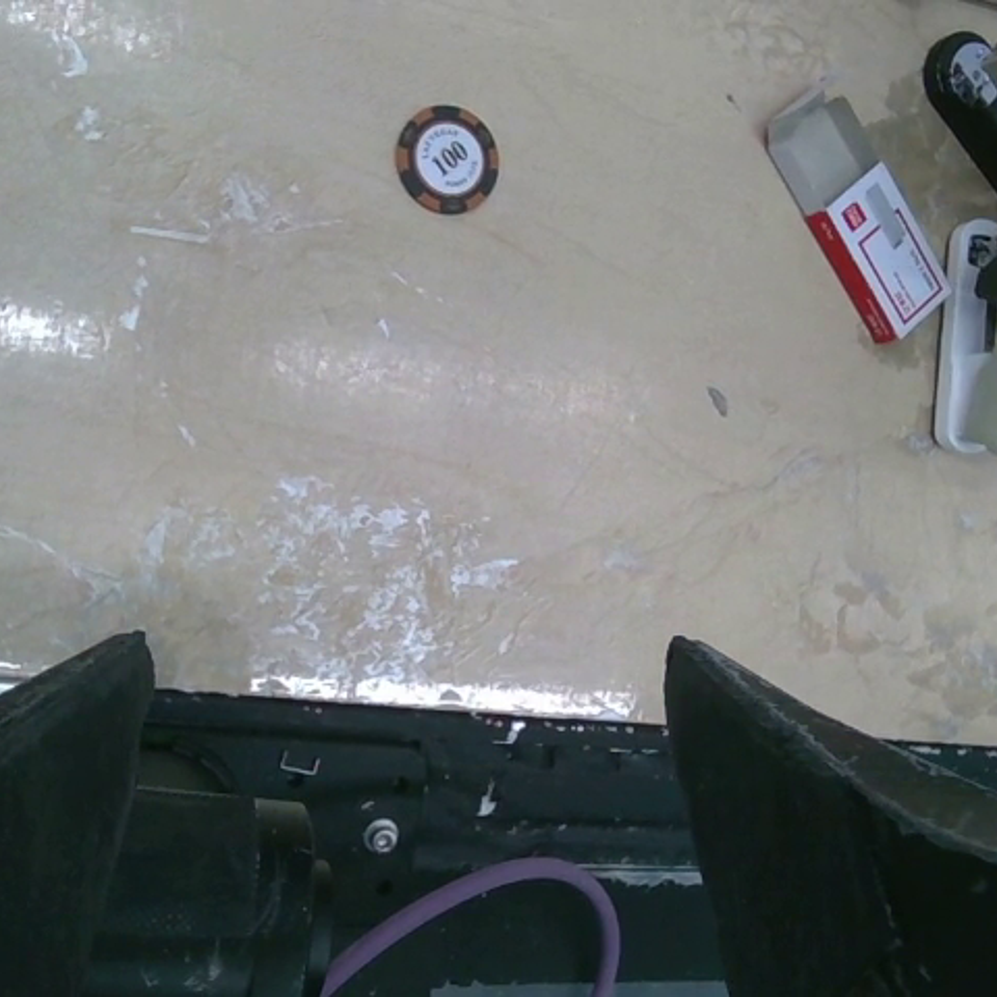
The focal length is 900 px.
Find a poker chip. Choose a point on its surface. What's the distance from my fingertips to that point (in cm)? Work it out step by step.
Where the fingertips would meet: at (408, 653), depth ≈ 14.8 cm
Poker chip: at (445, 150), depth ≈ 33.5 cm
Forward = object depth − fingertip depth = 33.5 − 14.8 = 18.7 cm
Right of the fingertips ≈ 0.4 cm
Down from the fingertips ≈ -15.8 cm
Distance = √(forward² + right² + down²) = √(18.7² + 0.4² + (-15.8)²) = 24.5 cm
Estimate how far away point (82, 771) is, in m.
0.118
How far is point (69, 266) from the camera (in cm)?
30.1
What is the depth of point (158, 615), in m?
0.318
